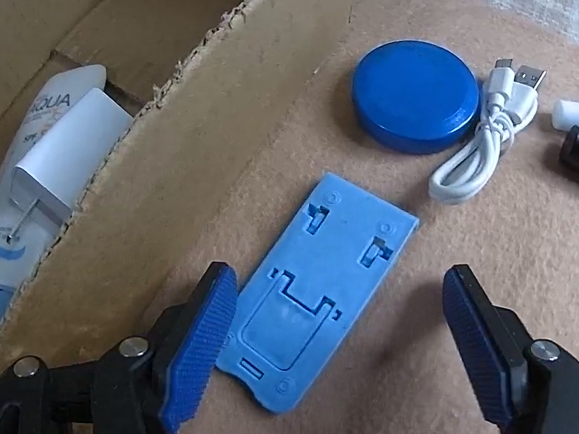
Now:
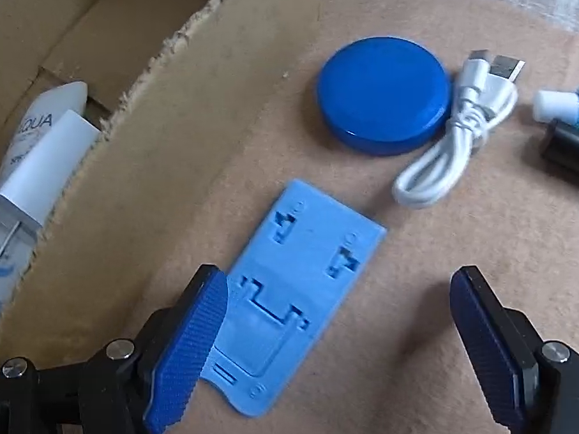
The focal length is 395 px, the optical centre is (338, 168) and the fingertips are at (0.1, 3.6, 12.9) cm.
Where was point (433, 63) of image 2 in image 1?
[463, 68]
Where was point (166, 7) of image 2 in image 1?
out of view
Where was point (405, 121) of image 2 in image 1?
[437, 122]
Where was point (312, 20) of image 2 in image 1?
[345, 19]
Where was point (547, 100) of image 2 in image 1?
[567, 109]
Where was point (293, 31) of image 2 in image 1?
[330, 27]
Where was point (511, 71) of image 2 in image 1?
[536, 80]
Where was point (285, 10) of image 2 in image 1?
[326, 5]
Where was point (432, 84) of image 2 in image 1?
[463, 88]
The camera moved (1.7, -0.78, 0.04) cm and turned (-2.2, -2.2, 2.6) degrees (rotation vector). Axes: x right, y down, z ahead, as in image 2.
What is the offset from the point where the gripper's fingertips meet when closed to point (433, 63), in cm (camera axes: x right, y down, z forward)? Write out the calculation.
In image 1: (463, 68)
Lens distortion: too large to triangulate
Depth ≈ 14.6 cm
Right of the camera ≈ 3.7 cm
Down from the camera ≈ -4.1 cm
From the fingertips = (right, down, depth) - fingertips = (3.7, -4.1, 14.6) - (0.1, 3.6, 12.9) = (3.6, -7.7, 1.7) cm
Would closing now pinch that exact spot? no
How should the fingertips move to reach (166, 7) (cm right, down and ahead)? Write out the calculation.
In image 1: out of view, so can't triangulate
Depth ≈ 18.8 cm
Right of the camera ≈ -9.4 cm
Down from the camera ≈ -8.8 cm
From the fingertips = (right, down, depth) - fingertips = (-9.4, -8.8, 18.8) - (0.1, 3.6, 12.9) = (-9.5, -12.4, 5.9) cm
Would closing now pinch that exact spot? no
